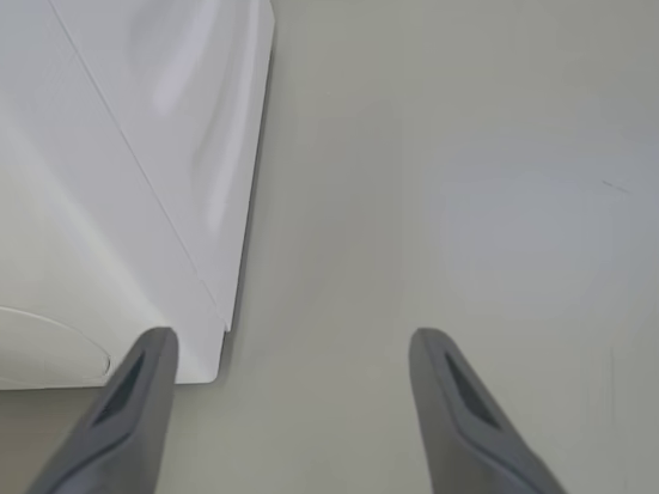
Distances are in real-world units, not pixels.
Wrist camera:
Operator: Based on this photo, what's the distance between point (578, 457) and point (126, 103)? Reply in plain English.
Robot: Approximately 0.30 meters.
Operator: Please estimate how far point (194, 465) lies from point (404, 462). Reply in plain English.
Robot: 0.13 meters
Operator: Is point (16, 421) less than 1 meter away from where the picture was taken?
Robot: Yes.
